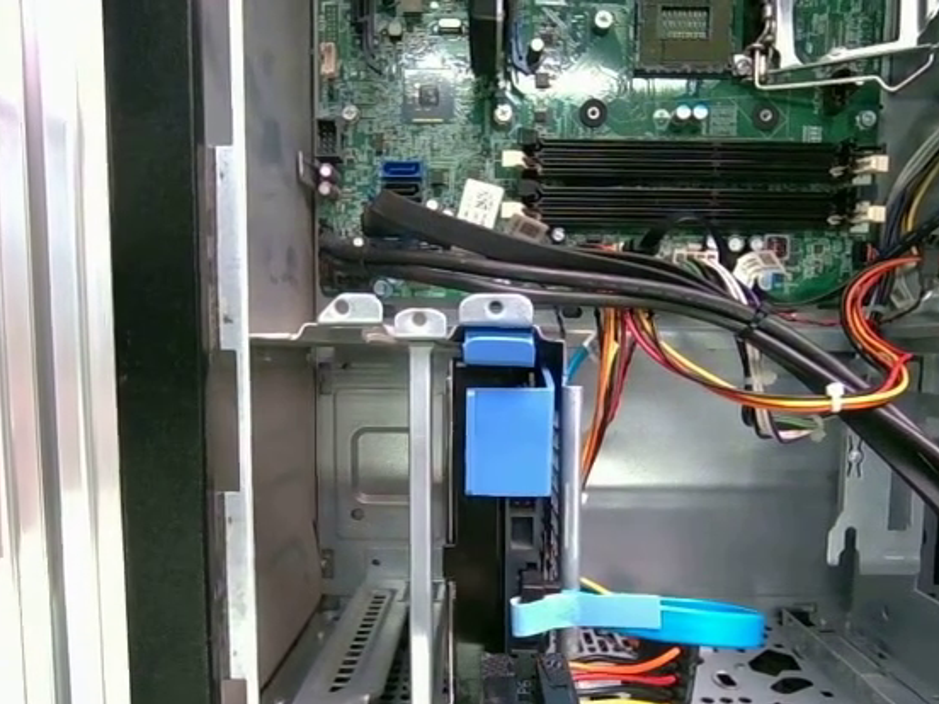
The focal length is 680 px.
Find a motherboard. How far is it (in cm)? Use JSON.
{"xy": [618, 123], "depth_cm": 29.0}
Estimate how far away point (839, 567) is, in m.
0.323
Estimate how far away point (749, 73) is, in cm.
28.6
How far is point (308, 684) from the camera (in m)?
0.219
